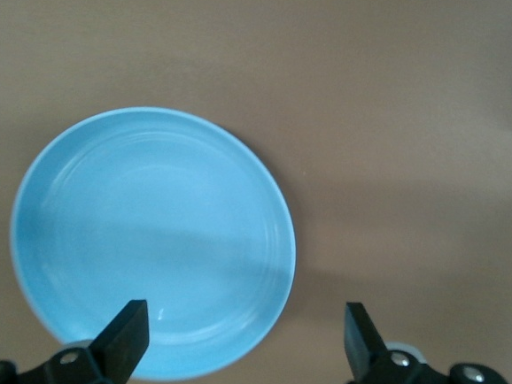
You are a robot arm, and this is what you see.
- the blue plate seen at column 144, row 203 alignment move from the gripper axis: Left by 0.082 m, up by 0.037 m.
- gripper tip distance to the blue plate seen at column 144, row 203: 0.129 m.
